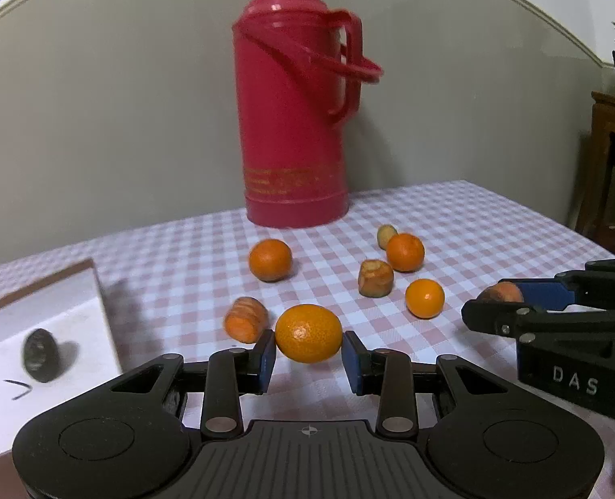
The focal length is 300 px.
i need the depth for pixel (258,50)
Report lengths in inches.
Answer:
11.7 in.
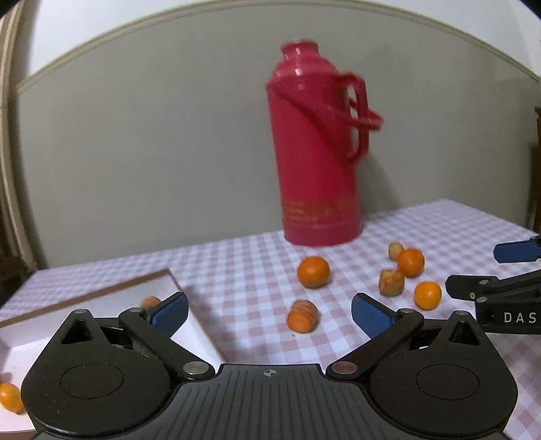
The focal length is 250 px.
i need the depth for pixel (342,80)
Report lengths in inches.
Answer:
13.3 in.
